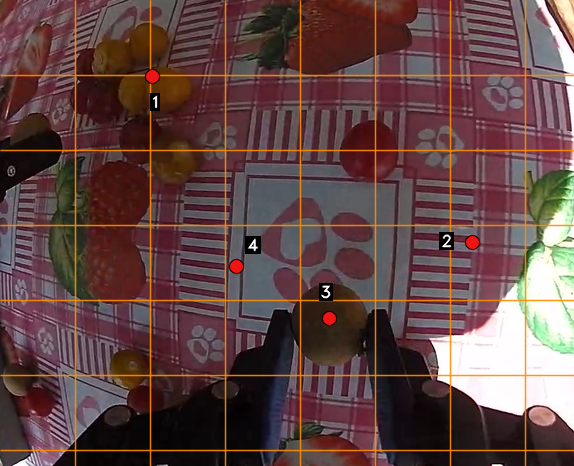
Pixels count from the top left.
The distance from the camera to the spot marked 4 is 158 mm.
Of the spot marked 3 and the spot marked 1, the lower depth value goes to the spot marked 3.
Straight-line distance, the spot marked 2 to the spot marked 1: 164 mm.
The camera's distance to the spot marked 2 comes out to 131 mm.
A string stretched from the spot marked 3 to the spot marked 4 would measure 60 mm.
